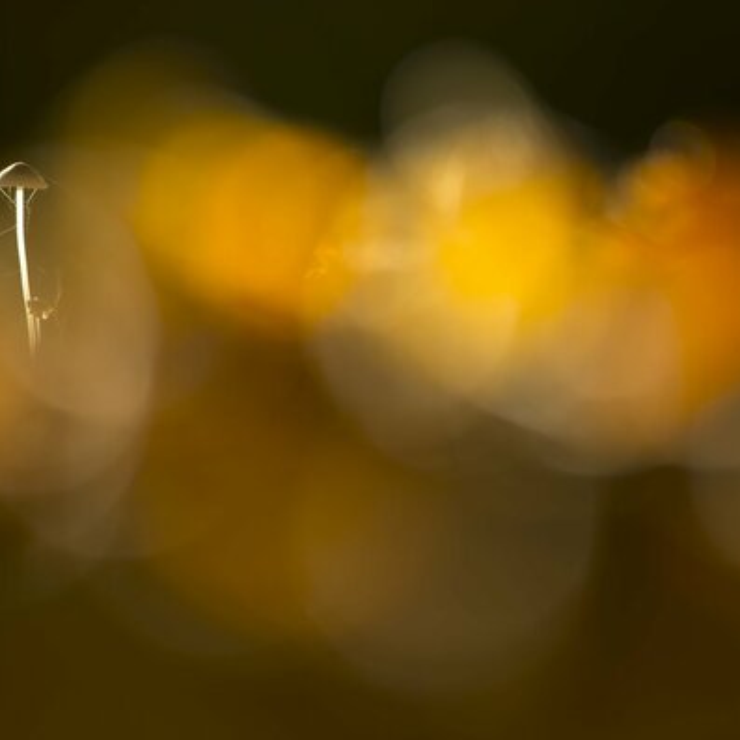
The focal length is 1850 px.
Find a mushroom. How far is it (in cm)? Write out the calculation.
Pixel: (21, 202)
Edges: (17, 163), (34, 355)
Size in the image = sqrt((34 - 17)^2 + (355 - 163)^2) = 193 px
Physical size: about 3.6 cm
Depth = focal length * physical size / size in the image = 1850 * 3.6 / 193 = 34.5 cm
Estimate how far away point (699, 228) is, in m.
0.346
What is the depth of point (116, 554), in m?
0.347
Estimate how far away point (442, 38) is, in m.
0.350
